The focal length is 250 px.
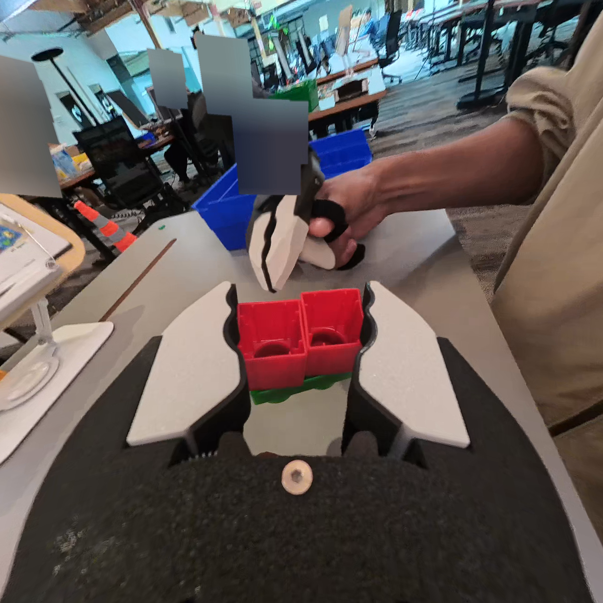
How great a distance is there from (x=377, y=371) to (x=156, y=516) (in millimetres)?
60

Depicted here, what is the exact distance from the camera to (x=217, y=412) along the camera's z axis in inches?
2.57

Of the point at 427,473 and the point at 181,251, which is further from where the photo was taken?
the point at 181,251

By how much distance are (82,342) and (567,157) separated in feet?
2.20

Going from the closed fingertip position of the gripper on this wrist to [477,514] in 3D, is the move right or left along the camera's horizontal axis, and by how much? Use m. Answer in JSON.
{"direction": "right", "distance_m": 0.032}

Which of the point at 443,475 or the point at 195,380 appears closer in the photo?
the point at 443,475

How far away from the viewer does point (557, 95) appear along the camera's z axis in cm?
25.2

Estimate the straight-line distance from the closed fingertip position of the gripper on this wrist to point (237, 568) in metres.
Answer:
0.12

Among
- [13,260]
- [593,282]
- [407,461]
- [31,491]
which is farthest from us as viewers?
[13,260]

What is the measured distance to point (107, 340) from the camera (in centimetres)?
41.2

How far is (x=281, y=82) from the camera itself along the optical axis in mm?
4304

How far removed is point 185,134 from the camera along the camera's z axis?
3.06 meters

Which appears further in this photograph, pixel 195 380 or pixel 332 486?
pixel 195 380

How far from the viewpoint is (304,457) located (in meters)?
0.05

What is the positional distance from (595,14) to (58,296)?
15.587ft

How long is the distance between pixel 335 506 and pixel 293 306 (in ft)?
0.29

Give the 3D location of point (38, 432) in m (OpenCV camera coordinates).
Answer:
(-0.326, 0.163, 0.314)

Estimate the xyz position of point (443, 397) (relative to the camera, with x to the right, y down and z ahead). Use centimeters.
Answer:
(3.8, 2.6, 6.8)

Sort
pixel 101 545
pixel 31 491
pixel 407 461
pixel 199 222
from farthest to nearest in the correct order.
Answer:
pixel 199 222
pixel 31 491
pixel 407 461
pixel 101 545

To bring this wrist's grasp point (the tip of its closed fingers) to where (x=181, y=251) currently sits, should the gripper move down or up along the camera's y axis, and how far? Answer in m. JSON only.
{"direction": "up", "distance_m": 0.105}

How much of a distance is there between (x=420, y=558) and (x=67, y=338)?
590 mm

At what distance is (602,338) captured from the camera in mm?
201

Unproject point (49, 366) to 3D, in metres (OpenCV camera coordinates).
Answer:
(-0.391, 0.100, 0.393)

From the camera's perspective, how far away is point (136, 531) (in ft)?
0.14

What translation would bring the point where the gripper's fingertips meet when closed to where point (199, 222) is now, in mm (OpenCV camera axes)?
(-272, -200, 531)

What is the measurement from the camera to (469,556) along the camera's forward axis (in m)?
0.04

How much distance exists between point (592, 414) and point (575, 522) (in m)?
0.11
